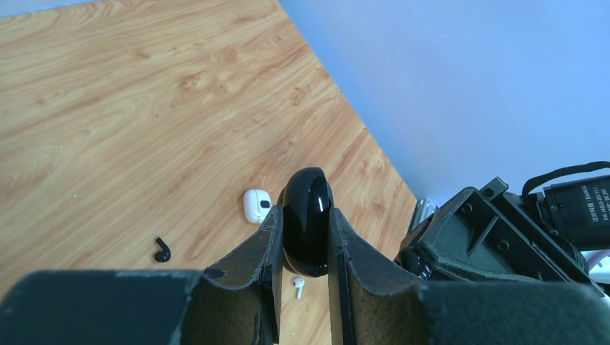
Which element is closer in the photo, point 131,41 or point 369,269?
point 369,269

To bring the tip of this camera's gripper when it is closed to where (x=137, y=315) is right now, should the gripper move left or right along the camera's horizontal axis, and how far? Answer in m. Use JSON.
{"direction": "left", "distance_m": 0.016}

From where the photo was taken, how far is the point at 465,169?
0.811 m

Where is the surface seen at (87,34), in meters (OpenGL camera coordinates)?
(-0.293, 0.186, -0.403)

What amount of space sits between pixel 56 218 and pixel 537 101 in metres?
0.838

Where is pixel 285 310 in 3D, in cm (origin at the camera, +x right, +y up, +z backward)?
(-3.9, -20.7, -47.5)

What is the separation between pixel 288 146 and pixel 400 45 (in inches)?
14.28

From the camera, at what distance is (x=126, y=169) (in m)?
0.385

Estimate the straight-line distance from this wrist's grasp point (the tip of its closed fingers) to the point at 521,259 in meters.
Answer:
0.135

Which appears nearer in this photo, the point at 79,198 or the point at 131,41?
the point at 79,198

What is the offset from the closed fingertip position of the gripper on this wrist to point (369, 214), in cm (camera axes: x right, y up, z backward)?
(13.4, -7.1, -55.3)

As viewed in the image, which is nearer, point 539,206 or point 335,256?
point 335,256

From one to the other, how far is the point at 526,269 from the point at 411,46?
0.627m

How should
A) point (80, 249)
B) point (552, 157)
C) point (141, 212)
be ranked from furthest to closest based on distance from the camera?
1. point (552, 157)
2. point (141, 212)
3. point (80, 249)

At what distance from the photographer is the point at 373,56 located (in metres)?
0.744

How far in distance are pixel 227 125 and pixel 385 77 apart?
17.11 inches

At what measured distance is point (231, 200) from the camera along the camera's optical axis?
0.472m

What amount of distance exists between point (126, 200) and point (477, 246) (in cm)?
37.5

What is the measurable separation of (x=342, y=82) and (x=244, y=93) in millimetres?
339

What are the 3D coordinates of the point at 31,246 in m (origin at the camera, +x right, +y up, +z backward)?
(-0.275, -0.070, -0.303)

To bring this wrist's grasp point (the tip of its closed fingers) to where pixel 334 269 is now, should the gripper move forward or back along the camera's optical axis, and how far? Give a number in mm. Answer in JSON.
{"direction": "back", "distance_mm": 32}

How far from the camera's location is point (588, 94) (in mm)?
603

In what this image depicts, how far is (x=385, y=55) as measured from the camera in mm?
730

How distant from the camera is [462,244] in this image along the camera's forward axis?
6.68 inches

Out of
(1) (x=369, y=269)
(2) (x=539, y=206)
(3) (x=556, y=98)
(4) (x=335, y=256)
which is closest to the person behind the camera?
(1) (x=369, y=269)

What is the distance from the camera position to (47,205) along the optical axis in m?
0.321

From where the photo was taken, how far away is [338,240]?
0.109 m
